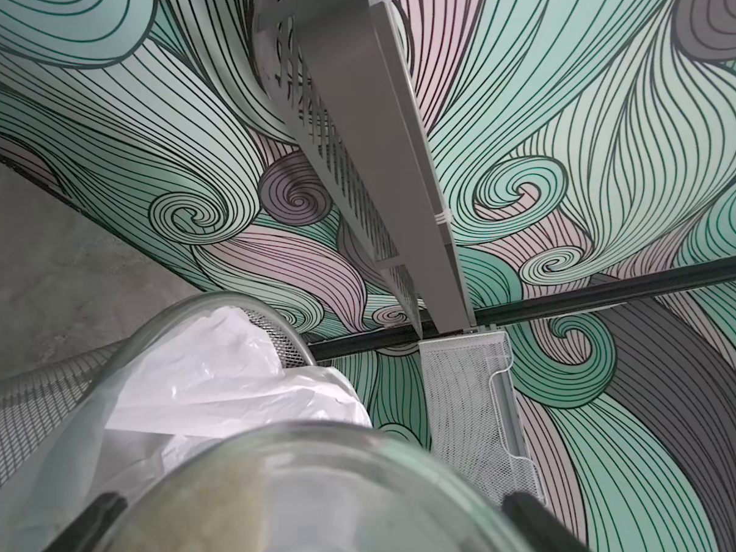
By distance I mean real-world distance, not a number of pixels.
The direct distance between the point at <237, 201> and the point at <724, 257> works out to 0.80 m.
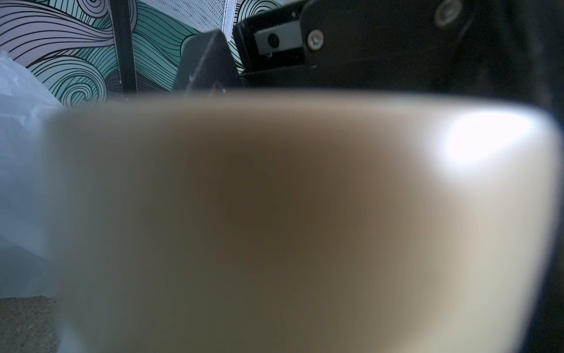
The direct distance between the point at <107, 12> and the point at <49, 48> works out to 0.18 m.
